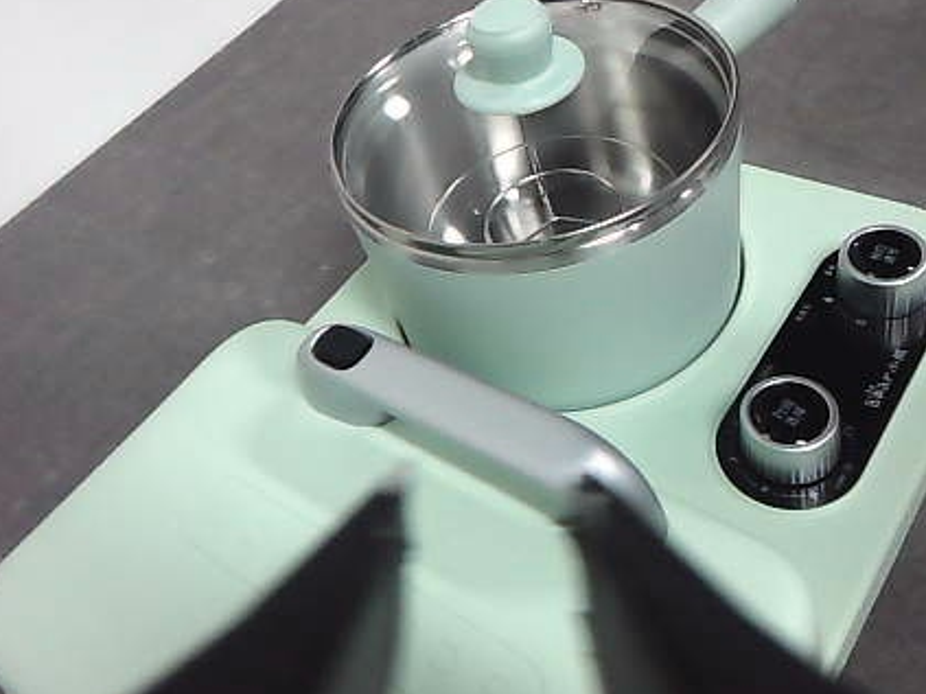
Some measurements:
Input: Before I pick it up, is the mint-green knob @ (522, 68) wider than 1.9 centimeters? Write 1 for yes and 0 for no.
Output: 1
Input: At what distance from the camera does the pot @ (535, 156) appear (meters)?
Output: The camera is 0.443 meters from the pot @ (535, 156).
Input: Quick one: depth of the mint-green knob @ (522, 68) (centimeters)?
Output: 35.2 centimeters, roughly.
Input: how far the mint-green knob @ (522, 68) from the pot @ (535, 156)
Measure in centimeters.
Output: About 9.4 centimeters.
